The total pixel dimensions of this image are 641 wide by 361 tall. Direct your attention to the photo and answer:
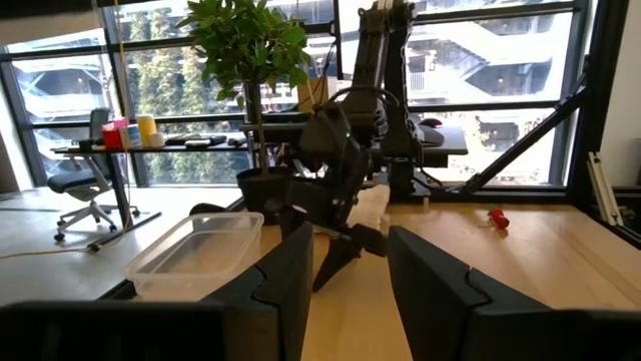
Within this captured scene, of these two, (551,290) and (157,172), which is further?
(157,172)

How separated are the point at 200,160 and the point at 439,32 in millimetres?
2687

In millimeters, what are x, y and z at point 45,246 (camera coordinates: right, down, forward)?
(-2309, 521, 2664)

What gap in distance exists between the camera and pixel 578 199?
675mm

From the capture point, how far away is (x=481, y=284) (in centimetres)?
6.6

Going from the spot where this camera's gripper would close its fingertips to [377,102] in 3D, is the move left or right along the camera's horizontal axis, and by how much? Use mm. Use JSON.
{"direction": "right", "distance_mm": 69}

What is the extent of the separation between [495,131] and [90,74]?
14.100 ft

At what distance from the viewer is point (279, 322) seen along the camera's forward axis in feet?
0.191

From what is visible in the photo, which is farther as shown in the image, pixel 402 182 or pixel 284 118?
pixel 284 118

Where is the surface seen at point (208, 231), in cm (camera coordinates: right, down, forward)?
(-16.8, 7.0, 47.4)

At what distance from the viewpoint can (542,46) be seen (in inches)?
112.87

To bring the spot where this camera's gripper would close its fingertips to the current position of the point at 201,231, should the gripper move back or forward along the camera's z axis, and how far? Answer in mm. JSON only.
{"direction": "forward", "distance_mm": 355}

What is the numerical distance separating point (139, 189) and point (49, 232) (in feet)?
3.077

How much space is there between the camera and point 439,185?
2.553 ft

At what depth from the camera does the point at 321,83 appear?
4.268 ft

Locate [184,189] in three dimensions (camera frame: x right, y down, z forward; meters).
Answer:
(-1.537, 0.062, 3.585)

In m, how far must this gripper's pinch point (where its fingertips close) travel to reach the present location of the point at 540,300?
0.401

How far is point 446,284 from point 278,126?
1164 mm

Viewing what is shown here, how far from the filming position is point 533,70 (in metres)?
2.927

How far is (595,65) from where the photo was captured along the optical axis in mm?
608

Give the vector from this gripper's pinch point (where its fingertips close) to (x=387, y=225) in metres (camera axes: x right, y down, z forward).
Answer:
(0.114, 0.062, 0.525)

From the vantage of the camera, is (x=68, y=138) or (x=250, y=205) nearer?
(x=250, y=205)

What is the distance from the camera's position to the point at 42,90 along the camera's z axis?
3.655m

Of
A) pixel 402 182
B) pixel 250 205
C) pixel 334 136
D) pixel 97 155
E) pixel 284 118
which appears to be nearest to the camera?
pixel 334 136

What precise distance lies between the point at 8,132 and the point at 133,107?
5.074 feet

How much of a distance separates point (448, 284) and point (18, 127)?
206.27 inches

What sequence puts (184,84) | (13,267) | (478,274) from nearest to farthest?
(478,274) → (13,267) → (184,84)
